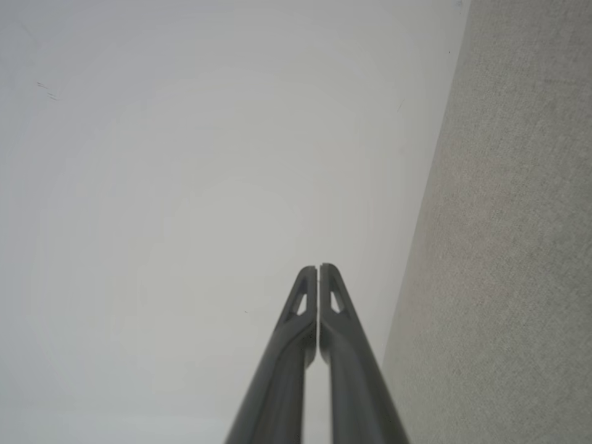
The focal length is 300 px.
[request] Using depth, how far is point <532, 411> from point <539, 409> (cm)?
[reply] 0.7
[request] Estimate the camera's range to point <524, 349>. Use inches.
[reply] 7.3
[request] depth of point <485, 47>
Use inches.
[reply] 9.9
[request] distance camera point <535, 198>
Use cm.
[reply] 17.9
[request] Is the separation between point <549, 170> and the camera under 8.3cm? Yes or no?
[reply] no
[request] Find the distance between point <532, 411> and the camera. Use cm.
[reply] 17.5
